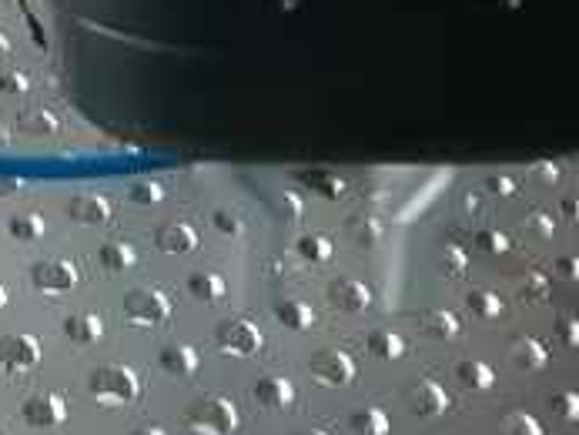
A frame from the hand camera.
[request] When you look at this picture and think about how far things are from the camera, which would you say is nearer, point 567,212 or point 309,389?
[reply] Point 309,389
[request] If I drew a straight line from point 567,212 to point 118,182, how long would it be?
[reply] Approx. 112 mm
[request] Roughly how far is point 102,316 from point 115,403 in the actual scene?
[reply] Approx. 18 mm
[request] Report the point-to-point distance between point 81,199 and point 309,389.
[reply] Approx. 66 mm
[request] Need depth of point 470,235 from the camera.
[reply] Approx. 239 mm
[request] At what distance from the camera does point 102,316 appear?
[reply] Approx. 201 mm
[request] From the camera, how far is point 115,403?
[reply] Approx. 193 mm
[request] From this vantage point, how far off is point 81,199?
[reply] Approx. 221 mm
